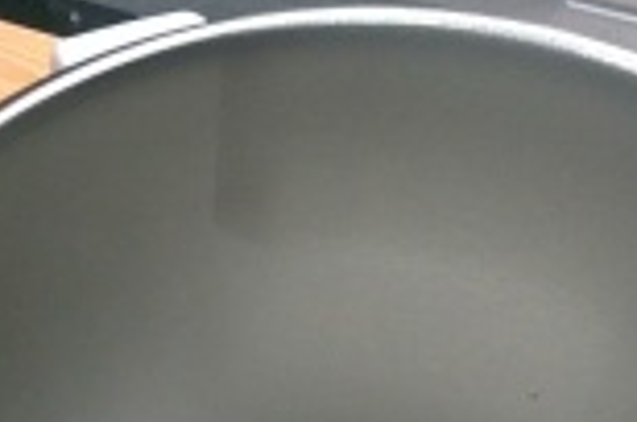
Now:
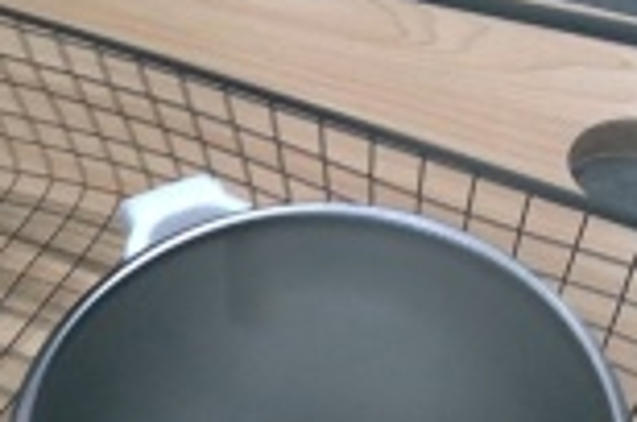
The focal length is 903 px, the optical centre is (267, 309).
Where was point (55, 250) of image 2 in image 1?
out of view
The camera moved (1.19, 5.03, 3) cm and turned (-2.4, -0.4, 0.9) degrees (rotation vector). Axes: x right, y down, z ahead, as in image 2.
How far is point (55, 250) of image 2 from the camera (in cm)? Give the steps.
Same point in image 1: out of view, so can't triangulate
Depth ≈ 29.2 cm
